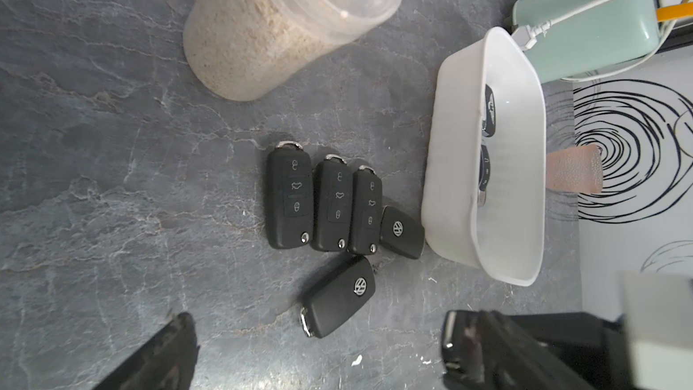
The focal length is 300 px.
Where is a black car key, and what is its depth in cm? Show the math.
Location: (344, 290)
Opposite edges: (302, 325), (372, 270)
Apparent span = √((372 - 302)² + (325 - 270)²) = 89 px
True span ≈ 6.7 cm
Depth = focal length × true span / apparent span = 300 × 6.7 / 89 = 22.6 cm
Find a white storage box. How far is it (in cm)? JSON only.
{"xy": [492, 236], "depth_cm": 38.5}
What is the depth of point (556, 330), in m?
0.177
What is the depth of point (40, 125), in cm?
14.1
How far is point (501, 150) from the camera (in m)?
0.404
